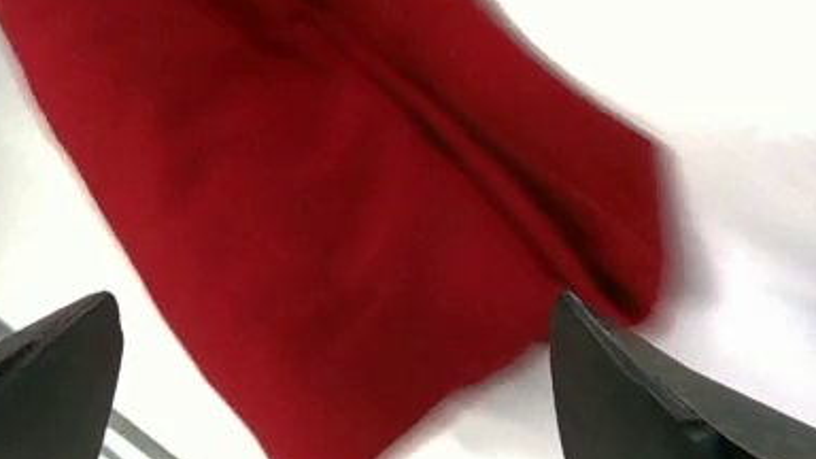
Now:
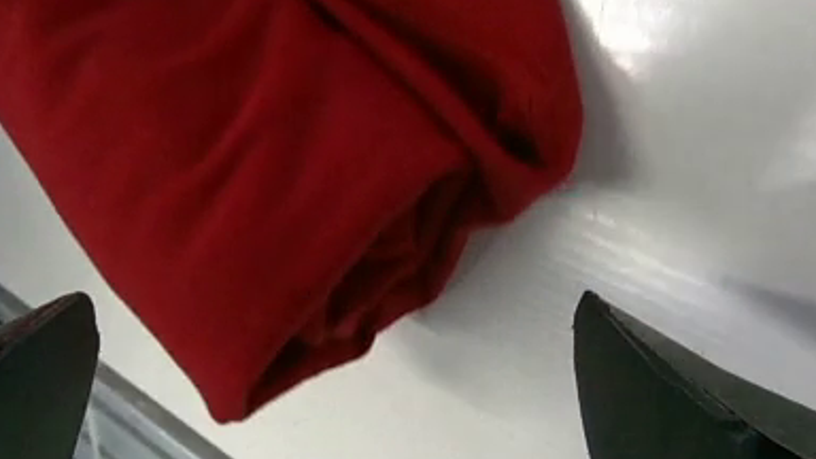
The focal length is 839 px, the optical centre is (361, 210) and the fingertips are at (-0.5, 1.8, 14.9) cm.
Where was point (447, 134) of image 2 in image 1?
[547, 269]
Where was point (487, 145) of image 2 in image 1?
[584, 285]
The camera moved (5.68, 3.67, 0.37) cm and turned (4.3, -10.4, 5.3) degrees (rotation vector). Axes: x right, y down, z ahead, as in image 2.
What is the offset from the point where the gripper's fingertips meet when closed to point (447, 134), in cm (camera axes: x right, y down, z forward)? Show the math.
In image 1: (547, 269)
Lens distortion: small
Without the rotation = (547, 269) rotated by (-4.3, 10.4, -5.3) degrees = (726, 312)
Shift in x = 726 - 447 = 279 px
Pixels from centre = 726 - 361 = 365 px
Depth = (focal length · move right - pixels from centre · move ahead) / shift = (839 · 5.68 - 365 · 0.37) / 279 = (4765.52 - 135.05) / 279 = 4630.47 / 279 = 16.6 cm
Right of the camera = (x - centre x) · depth / focal length = (447 - 361) · 16.6 / 839 = 1.7 cm
Down from the camera = (y - centre y) · depth / focal length = (134 - 210) · 16.6 / 839 = -1.5 cm
Offset = (right, down, depth) - fingertips = (1.7, -1.5, 16.6) - (-0.5, 1.8, 14.9) = (2.2, -3.3, 1.7) cm
If I closed now, would that point be between the fingertips? no
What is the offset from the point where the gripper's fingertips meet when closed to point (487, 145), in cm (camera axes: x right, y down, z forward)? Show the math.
In image 1: (584, 285)
Lens distortion: small
Without the rotation = (584, 285) rotated by (-4.3, 10.4, -5.3) degrees = (770, 327)
Shift in x = 770 - 487 = 283 px
Pixels from centre = 770 - 361 = 409 px
Depth = (focal length · move right - pixels from centre · move ahead) / shift = (839 · 5.68 - 409 · 0.37) / 283 = (4765.52 - 151.33) / 283 = 4614.19 / 283 = 16.3 cm
Right of the camera = (x - centre x) · depth / focal length = (487 - 361) · 16.3 / 839 = 2.4 cm
Down from the camera = (y - centre y) · depth / focal length = (145 - 210) · 16.3 / 839 = -1.3 cm
Offset = (right, down, depth) - fingertips = (2.4, -1.3, 16.3) - (-0.5, 1.8, 14.9) = (2.9, -3.1, 1.4) cm
If I closed now, would that point be between the fingertips? no
